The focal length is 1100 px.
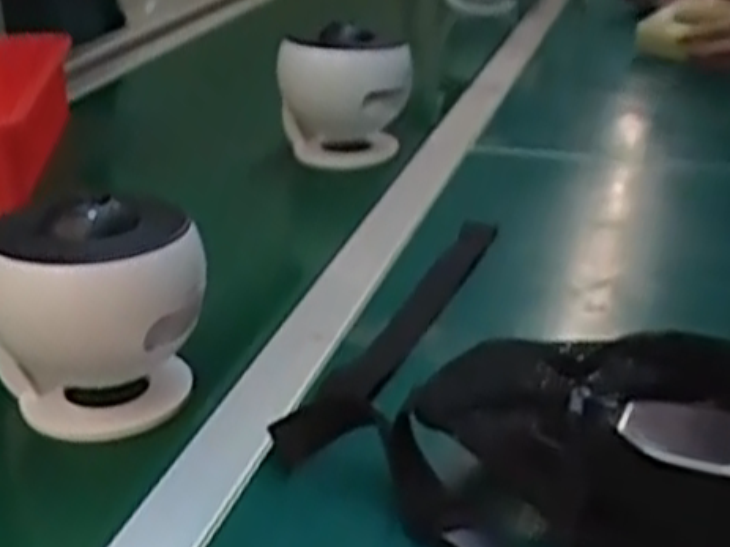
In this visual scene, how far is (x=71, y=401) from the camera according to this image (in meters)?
0.602

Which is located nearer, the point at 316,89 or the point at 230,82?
the point at 316,89

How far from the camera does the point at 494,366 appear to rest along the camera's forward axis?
52.3 centimetres

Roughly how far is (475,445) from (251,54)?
65.8cm

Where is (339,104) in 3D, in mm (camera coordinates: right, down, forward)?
(-23, -156, 1012)

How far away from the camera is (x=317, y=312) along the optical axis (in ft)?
3.987

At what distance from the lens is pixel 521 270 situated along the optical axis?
0.775m

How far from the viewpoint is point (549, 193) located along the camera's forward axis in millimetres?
1029

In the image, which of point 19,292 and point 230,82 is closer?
point 19,292

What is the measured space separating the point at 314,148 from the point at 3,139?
29.9 cm

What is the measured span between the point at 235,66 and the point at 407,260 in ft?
1.235

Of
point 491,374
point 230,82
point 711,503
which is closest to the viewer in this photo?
point 711,503

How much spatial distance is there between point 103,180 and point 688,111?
0.699 m

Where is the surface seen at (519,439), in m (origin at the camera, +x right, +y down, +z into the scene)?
(0.070, 0.075, 0.499)

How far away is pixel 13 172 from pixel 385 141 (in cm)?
34.6

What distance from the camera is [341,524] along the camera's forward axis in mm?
511

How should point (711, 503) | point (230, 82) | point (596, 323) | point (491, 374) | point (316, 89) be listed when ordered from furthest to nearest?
point (230, 82), point (316, 89), point (596, 323), point (491, 374), point (711, 503)

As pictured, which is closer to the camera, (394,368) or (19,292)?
(19,292)

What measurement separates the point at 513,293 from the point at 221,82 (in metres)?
0.503

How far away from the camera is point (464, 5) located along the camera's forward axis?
1.991m

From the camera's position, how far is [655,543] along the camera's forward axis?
0.455 metres

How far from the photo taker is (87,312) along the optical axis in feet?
1.751

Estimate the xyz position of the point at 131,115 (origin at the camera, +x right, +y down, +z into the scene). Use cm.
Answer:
(-31.0, -20.9, 144.7)
